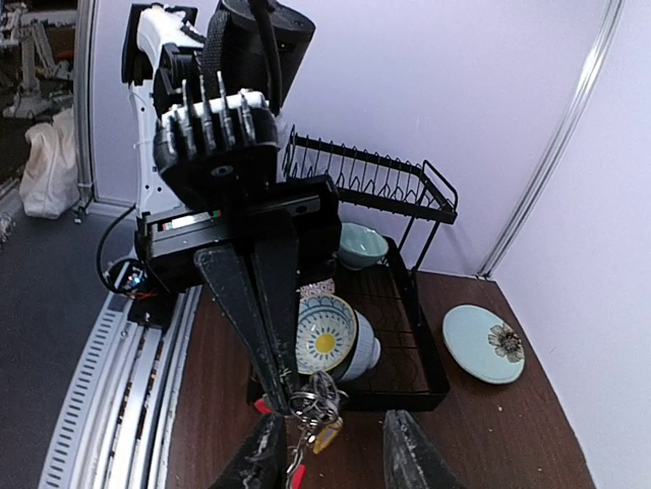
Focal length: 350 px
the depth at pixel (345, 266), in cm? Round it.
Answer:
Close to 70 cm.
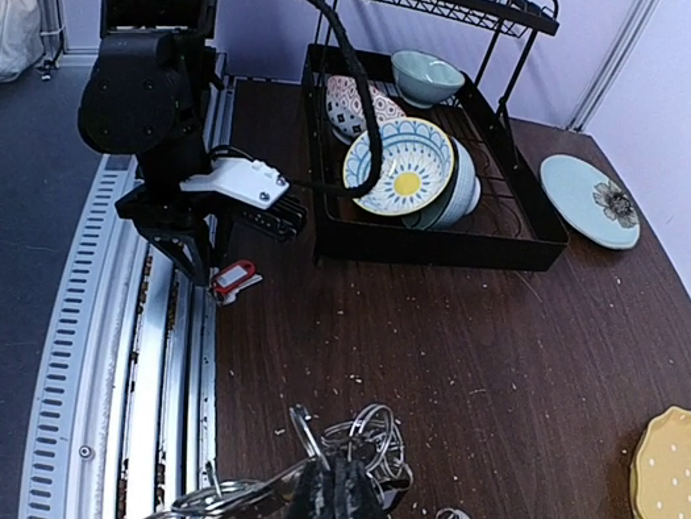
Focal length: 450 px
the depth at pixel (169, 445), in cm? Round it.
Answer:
Close to 31 cm.
